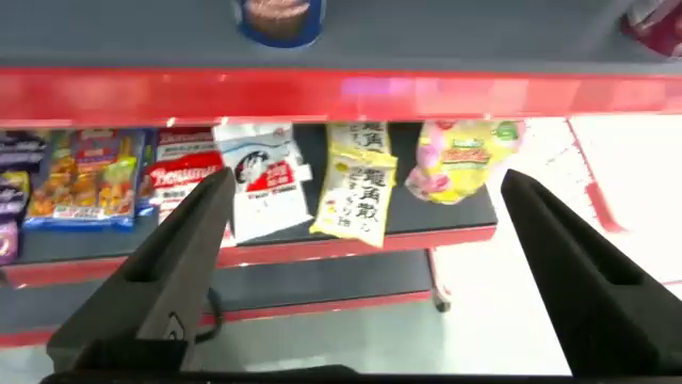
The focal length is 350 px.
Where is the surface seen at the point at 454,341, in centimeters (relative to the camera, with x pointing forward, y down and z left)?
(101.8, 43.0, -34.1)

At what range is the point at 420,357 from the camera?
3.250 feet

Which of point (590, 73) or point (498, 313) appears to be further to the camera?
point (498, 313)

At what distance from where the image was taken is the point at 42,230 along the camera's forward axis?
1.859 feet

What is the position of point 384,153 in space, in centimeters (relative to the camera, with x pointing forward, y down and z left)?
(69.9, -7.9, -9.4)

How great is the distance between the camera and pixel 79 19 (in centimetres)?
24.7

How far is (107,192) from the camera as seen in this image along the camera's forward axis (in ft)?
1.913

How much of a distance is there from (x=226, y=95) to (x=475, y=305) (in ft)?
3.420

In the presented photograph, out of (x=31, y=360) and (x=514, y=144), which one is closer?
(x=514, y=144)

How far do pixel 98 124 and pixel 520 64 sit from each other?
12.68 inches

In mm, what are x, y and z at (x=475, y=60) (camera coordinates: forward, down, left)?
(275, -105, -109)

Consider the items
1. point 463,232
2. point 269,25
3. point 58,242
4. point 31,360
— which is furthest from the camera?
point 31,360

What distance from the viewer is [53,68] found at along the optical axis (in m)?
0.228

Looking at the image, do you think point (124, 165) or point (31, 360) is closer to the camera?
point (124, 165)

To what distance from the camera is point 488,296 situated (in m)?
1.085

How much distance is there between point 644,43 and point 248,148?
539 mm

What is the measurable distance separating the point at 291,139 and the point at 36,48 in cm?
43.7

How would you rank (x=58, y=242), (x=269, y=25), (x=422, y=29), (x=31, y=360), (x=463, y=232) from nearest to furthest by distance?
1. (x=269, y=25)
2. (x=422, y=29)
3. (x=58, y=242)
4. (x=463, y=232)
5. (x=31, y=360)

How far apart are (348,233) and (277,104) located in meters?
0.384

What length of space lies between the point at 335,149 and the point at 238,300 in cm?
50.9

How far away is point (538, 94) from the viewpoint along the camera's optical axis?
0.975 ft

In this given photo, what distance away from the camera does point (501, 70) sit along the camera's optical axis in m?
0.281

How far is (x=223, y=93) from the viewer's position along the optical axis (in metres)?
0.250
